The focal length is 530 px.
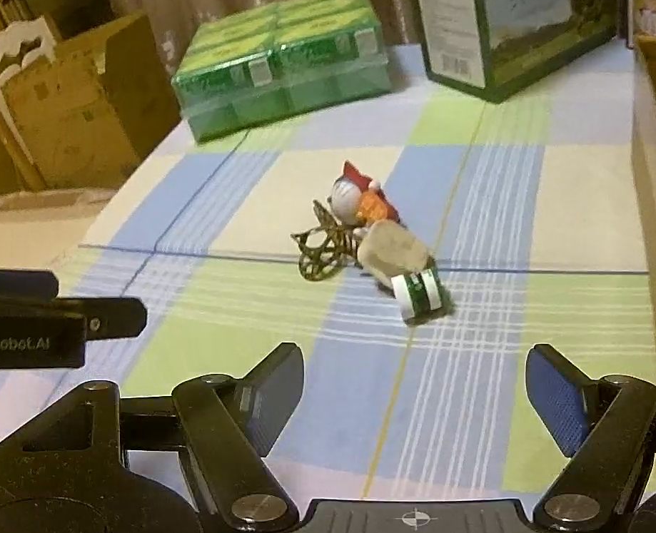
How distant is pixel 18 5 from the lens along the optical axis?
146.2 centimetres

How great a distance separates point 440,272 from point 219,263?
0.668 feet

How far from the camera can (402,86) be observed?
65.2 cm

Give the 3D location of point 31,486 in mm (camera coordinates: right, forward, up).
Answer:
(-41, 60, -30)

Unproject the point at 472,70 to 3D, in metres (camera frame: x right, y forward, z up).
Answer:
(0.160, 0.561, 0.221)

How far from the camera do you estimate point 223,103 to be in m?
0.64

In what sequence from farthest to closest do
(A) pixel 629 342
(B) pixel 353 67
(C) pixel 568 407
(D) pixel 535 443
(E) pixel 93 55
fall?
(E) pixel 93 55
(B) pixel 353 67
(A) pixel 629 342
(D) pixel 535 443
(C) pixel 568 407

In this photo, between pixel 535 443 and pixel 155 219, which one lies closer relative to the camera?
pixel 535 443

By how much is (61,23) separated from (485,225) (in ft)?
6.07

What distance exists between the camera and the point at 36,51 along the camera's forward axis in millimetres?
1396

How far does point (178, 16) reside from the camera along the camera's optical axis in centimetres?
172.7

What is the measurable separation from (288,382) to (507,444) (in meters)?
0.22

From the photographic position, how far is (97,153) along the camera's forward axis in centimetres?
128.6

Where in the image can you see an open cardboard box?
[652, 175]

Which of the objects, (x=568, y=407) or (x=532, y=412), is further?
(x=532, y=412)

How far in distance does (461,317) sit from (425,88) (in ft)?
1.20

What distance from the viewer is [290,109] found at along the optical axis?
0.65 meters

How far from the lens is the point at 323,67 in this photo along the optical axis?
61.3 cm
